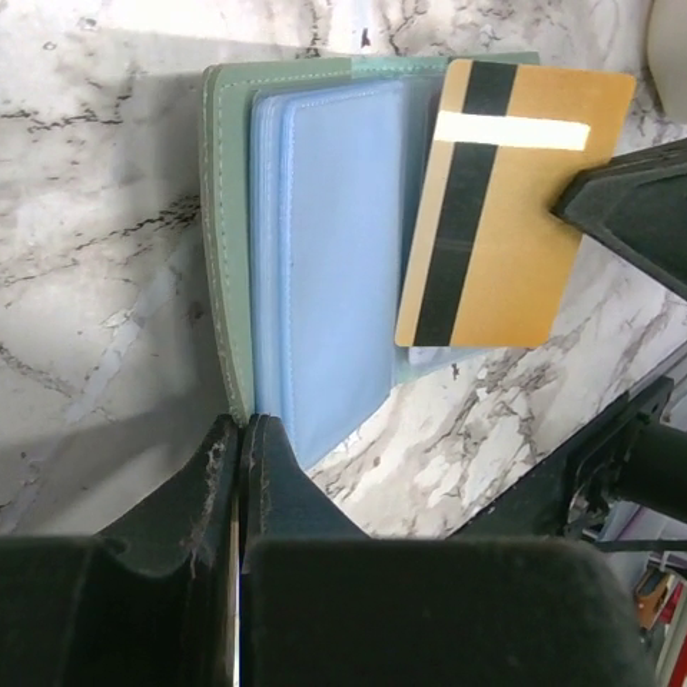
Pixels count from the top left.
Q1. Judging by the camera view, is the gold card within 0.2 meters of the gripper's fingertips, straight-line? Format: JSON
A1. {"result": true}

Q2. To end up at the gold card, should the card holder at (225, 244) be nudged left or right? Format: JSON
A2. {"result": "right"}

